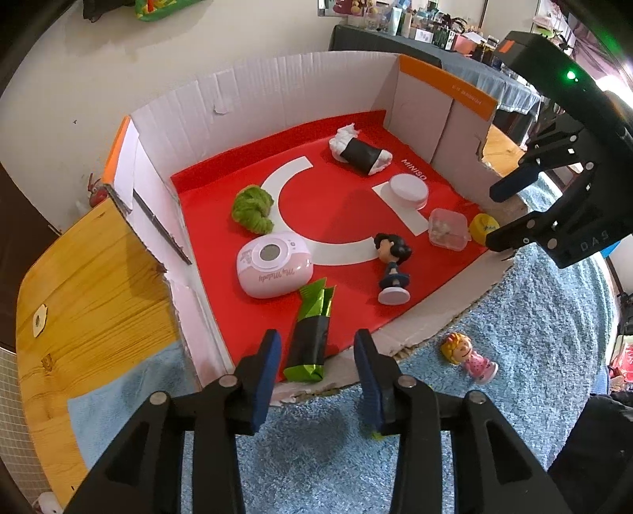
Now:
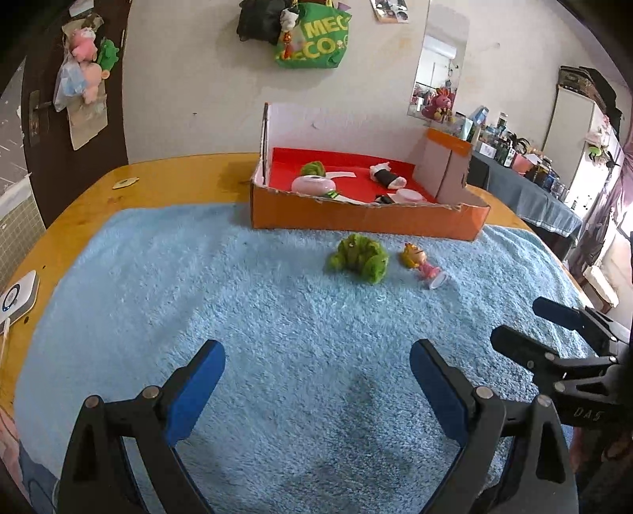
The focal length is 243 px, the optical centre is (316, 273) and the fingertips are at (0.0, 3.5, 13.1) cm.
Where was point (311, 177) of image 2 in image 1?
[264, 245]
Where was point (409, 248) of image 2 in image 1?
[454, 347]
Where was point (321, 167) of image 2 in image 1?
[263, 199]
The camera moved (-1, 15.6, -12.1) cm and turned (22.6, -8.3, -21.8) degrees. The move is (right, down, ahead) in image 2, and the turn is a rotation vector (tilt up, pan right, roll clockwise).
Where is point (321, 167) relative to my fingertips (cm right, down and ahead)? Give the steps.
In image 1: (263, 199)
Lens distortion: small
With the camera's turn undone = (263, 199) rotated by (-22.6, 8.3, 21.8) degrees = (312, 288)
Parallax in y = 288 - 167 = 121 px
Pixels from centre = 288 - 273 = 15 px
Depth = (focal length * move down - pixels from centre * move ahead) / parallax = (243 * 15.6 - 15 * (-12.1)) / 121 = (3790.8 - (-181.5)) / 121 = 3972.3 / 121 = 32.8 cm
Right of the camera: about 0.7 cm
Down from the camera: about -15.4 cm
Offset = (right, down, depth) - fingertips = (0.7, -15.4, 32.8) - (0.0, 3.5, 13.1) = (0.7, -18.9, 19.7) cm
Between the fingers? no
